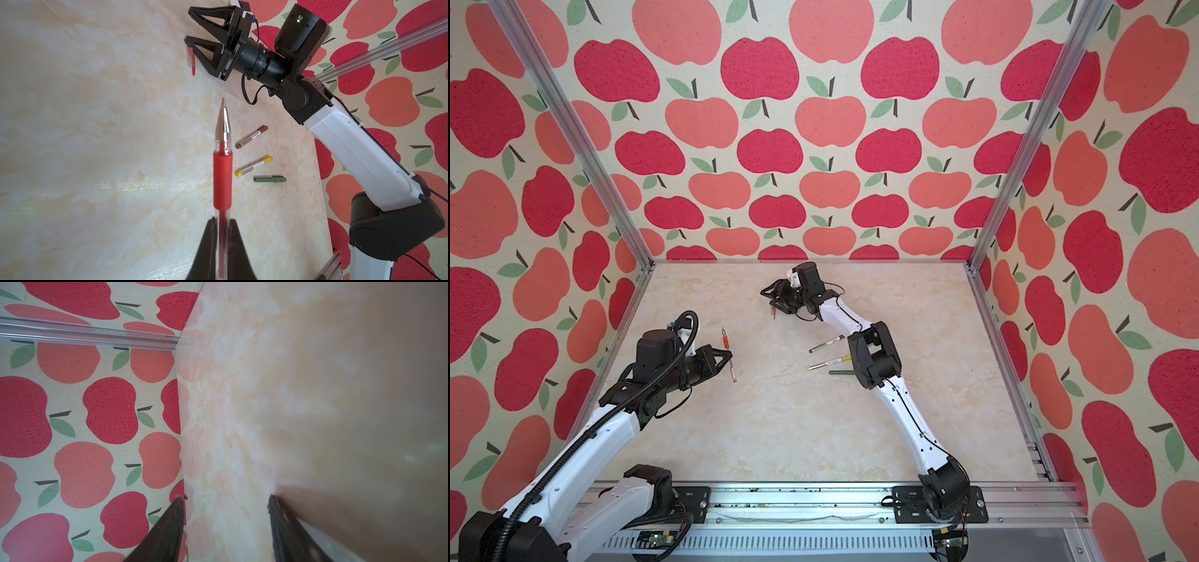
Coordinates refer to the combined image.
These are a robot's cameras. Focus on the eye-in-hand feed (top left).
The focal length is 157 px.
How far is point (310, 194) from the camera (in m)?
0.57
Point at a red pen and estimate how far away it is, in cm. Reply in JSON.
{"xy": [222, 179], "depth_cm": 8.1}
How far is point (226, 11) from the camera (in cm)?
26.2
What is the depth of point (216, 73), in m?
0.32
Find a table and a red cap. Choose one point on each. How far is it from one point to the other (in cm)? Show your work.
Table: at (97, 121), depth ≈ 18.9 cm
Red cap: at (191, 60), depth ≈ 31.2 cm
Gap in the image plane ≈ 15.5 cm
Depth gap = 31.2 - 18.9 = 12.3 cm
Distance = √(gap in the image plane² + depth gap²) = √(15.5² + 12.3²) = 19.8 cm
